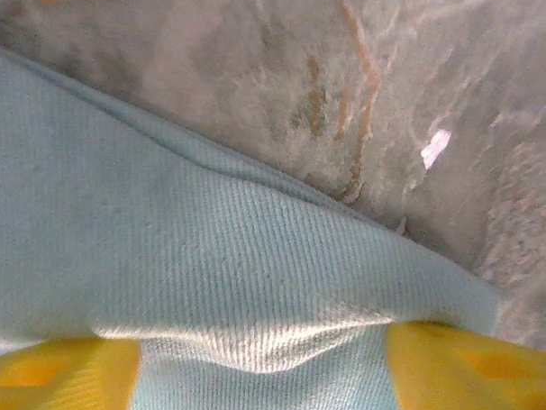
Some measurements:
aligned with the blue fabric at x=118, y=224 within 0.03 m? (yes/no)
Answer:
No.
